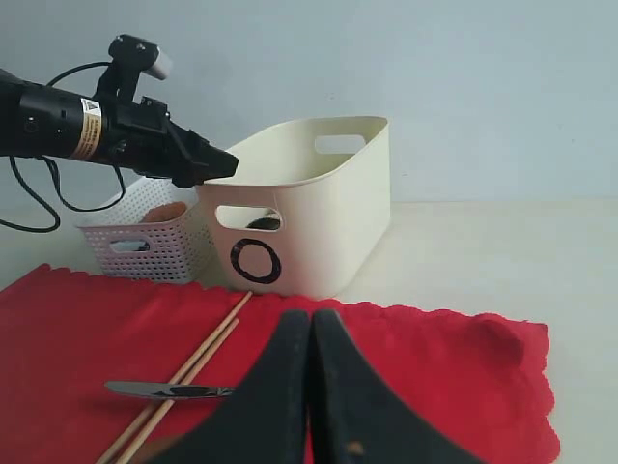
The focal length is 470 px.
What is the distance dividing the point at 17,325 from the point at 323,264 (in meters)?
0.335

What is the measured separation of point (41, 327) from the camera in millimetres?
502

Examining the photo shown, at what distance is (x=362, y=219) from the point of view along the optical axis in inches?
20.20

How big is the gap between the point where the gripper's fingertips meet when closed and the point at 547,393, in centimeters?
28.6

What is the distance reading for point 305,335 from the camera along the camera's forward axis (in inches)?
3.93

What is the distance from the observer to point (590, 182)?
0.616 m

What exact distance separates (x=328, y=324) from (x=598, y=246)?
1.709 feet

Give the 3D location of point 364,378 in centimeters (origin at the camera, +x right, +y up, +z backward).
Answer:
(1.0, -2.9, -8.4)

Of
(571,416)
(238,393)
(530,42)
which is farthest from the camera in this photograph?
(530,42)

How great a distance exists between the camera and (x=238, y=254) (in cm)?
47.9

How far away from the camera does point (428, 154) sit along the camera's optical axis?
25.59 inches

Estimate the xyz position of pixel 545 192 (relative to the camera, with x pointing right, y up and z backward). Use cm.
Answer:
(31.5, 2.8, -63.6)

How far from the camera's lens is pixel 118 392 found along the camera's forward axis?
1.292 ft

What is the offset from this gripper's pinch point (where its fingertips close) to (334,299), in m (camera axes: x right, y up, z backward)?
(0.029, -0.058, -0.380)

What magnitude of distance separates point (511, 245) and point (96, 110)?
17.69 inches

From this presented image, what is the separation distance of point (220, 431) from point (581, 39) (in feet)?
2.027

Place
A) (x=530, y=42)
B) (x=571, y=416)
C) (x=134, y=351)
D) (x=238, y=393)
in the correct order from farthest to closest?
(x=530, y=42), (x=134, y=351), (x=571, y=416), (x=238, y=393)

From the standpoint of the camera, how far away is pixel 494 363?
0.353 m

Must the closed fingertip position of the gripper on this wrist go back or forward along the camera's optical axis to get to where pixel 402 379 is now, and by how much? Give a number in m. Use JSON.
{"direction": "forward", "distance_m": 0.235}

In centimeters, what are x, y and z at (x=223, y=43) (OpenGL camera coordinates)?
(-11.4, 23.0, -64.7)

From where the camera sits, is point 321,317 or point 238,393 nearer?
point 238,393

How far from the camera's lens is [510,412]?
316 millimetres

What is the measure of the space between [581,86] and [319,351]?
1.958 ft

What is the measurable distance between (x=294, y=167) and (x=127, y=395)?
1.196 feet

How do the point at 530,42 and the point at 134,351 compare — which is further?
the point at 530,42

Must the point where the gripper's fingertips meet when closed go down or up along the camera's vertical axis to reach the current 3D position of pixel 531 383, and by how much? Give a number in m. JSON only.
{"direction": "down", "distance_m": 0.085}

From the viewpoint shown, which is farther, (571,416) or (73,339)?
(73,339)
